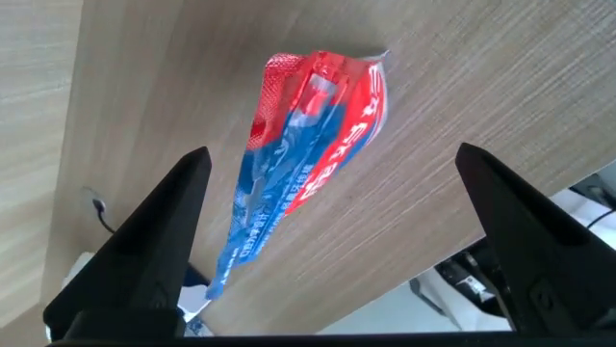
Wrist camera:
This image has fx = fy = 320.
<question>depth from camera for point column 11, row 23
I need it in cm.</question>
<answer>29.5</answer>
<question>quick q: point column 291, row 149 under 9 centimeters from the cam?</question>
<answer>No.</answer>
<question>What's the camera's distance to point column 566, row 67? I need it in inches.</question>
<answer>8.2</answer>
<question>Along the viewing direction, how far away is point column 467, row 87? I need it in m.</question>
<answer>0.234</answer>
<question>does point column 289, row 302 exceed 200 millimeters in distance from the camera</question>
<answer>Yes.</answer>
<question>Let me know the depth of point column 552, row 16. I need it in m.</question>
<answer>0.201</answer>
